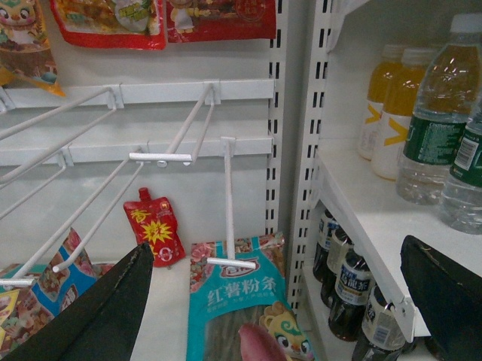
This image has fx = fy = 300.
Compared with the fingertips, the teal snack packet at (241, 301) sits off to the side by 0.8 inches left.
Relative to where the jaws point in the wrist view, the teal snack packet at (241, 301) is 13.8 inches down.
